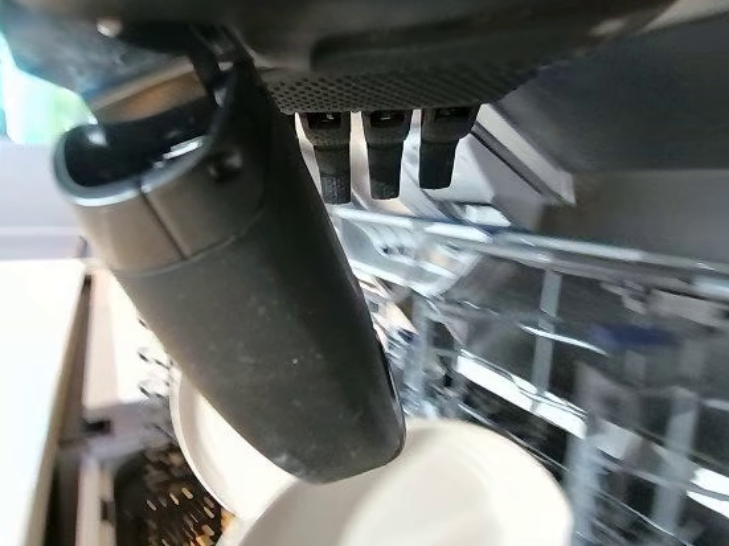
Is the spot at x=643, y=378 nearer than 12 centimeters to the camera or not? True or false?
false

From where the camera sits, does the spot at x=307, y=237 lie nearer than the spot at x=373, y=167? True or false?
true

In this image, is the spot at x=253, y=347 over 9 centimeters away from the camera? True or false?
false

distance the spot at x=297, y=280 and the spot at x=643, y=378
~26.0 centimeters

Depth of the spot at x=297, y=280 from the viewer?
~7.0 centimeters

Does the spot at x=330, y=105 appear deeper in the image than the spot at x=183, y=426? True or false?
false

